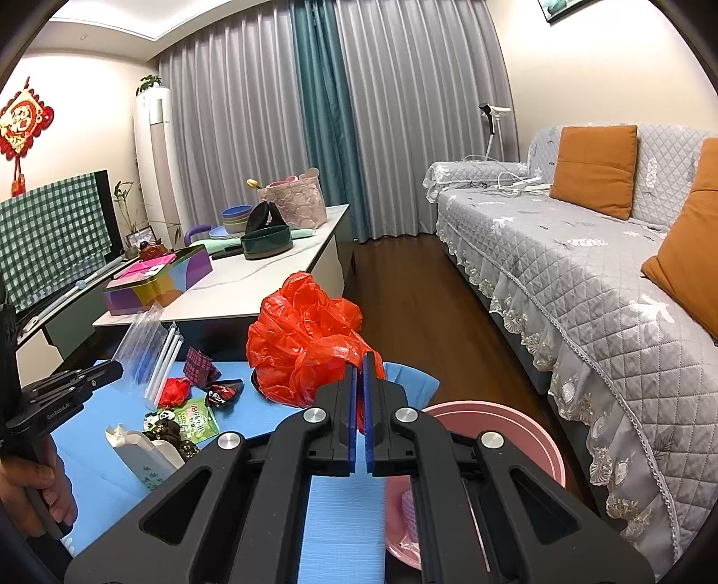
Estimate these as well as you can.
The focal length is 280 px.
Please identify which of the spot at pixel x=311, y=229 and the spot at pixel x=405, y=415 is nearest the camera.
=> The spot at pixel x=405, y=415.
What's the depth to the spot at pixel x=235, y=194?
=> Approx. 2090 mm.
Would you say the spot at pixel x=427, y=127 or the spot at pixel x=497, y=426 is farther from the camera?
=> The spot at pixel x=427, y=127.
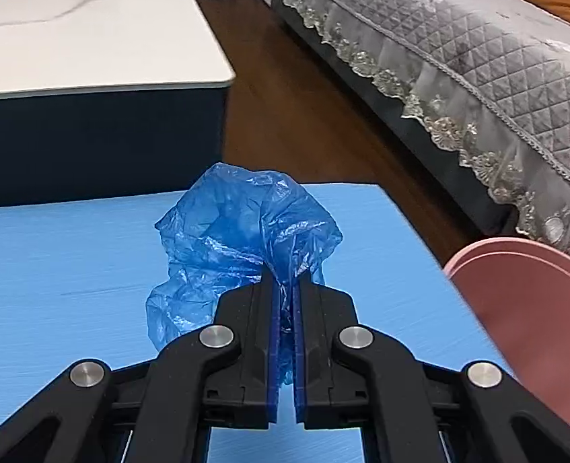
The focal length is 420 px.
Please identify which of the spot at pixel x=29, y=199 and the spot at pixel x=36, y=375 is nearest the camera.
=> The spot at pixel x=36, y=375.
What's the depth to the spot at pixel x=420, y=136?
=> Approx. 850 mm.
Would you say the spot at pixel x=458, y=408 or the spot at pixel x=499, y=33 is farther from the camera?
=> The spot at pixel x=499, y=33.
